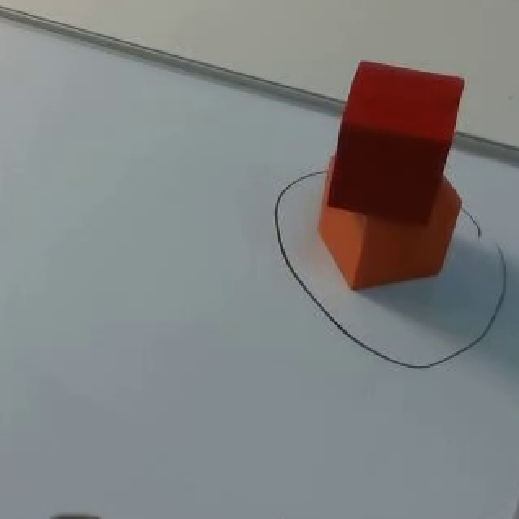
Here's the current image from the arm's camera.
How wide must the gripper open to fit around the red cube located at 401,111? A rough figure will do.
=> 5 centimeters
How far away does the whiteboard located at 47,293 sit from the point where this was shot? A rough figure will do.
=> 51 centimeters
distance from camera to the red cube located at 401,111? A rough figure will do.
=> 44 centimeters
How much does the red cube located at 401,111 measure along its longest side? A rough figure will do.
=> 7 centimeters
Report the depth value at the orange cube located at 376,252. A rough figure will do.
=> 49 centimeters
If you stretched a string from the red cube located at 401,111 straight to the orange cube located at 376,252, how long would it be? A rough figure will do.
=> 8 centimeters
